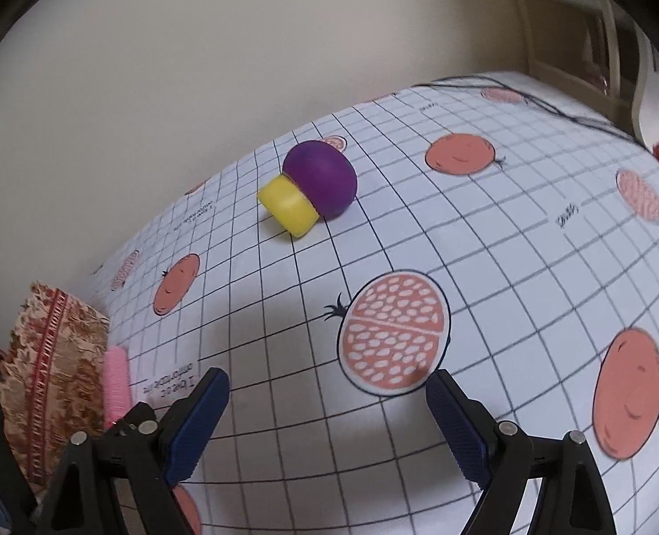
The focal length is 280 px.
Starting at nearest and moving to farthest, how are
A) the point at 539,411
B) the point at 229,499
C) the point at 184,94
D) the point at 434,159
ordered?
the point at 539,411 → the point at 229,499 → the point at 434,159 → the point at 184,94

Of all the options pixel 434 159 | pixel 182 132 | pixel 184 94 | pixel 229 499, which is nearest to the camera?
pixel 229 499

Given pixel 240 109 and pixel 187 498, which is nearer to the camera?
pixel 187 498

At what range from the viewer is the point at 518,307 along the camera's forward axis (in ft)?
0.389

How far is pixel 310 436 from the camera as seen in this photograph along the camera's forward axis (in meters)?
0.119

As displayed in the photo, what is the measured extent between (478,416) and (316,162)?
0.164 m

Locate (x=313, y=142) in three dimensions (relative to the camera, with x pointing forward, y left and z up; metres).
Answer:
(0.182, 0.011, 0.090)

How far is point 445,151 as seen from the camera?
0.697ft

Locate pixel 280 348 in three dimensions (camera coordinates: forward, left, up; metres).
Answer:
(0.157, 0.029, -0.048)

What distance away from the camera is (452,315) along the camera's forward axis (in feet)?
0.430

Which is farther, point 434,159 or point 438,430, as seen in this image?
point 434,159

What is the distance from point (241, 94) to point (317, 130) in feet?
0.477

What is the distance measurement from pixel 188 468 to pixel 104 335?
0.988ft

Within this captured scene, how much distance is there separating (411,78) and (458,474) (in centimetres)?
49.3

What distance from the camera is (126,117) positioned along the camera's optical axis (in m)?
0.300

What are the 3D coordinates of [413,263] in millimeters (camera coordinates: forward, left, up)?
(159, -50, 3)

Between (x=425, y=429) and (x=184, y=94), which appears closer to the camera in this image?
(x=425, y=429)

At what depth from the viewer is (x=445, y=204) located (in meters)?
0.177

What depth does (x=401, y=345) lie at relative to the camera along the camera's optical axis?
0.132 meters

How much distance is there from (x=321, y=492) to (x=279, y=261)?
156mm

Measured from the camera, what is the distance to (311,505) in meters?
0.096

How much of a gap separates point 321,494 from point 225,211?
0.909 ft

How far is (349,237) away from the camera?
0.190 m
